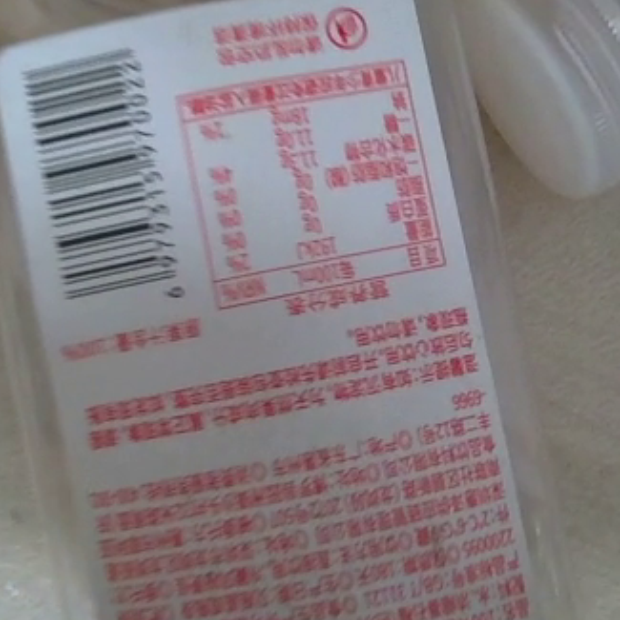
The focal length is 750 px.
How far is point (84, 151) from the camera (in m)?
0.09
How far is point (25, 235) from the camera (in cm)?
8.9
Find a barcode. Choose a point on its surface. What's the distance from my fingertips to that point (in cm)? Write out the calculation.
Where the fingertips would meet: pixel (290, 567), depth ≈ 9.4 cm
Barcode: pixel (88, 109), depth ≈ 8.9 cm
Forward = object depth - fingertip depth = 8.9 - 9.4 = -0.5 cm
Right of the fingertips ≈ -2.4 cm
Down from the fingertips ≈ -5.6 cm
Straight-line distance = √(forward² + right² + down²) = √((-0.5)² + (-2.4)² + (-5.6)²) = 6.1 cm
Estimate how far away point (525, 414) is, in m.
0.13
